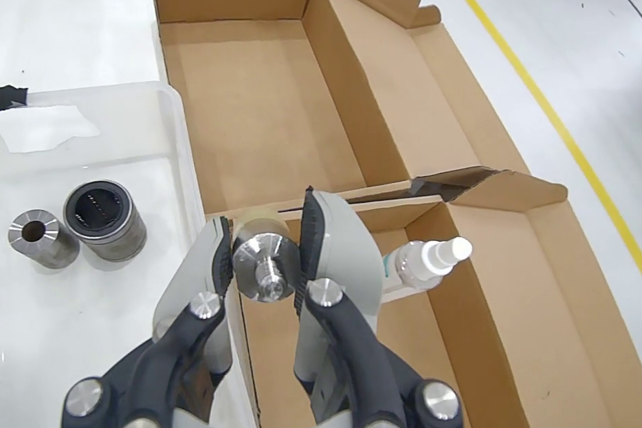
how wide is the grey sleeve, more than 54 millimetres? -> No
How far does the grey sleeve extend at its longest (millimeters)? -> 59 millimetres.
